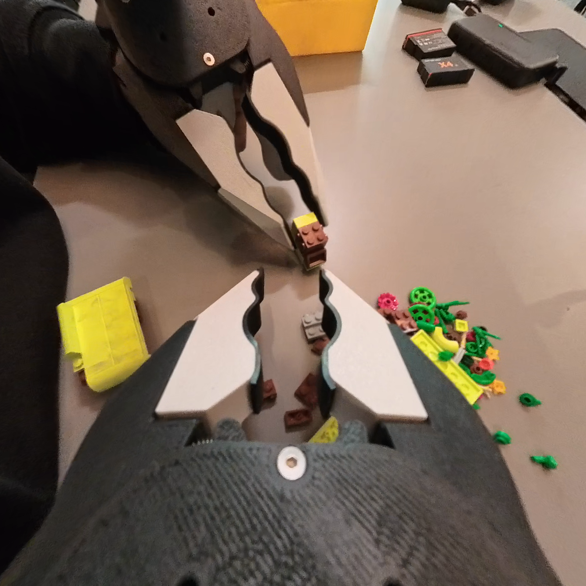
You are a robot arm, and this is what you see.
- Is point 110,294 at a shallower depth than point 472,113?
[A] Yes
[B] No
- [A] Yes
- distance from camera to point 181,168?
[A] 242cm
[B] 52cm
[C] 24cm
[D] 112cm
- [C] 24cm
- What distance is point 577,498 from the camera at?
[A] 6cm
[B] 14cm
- [B] 14cm
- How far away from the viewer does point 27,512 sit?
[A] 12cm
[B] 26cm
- [A] 12cm
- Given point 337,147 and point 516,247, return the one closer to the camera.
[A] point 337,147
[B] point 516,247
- [B] point 516,247
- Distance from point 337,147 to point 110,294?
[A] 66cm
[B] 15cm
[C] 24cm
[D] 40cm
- [C] 24cm
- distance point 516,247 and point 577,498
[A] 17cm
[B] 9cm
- [A] 17cm
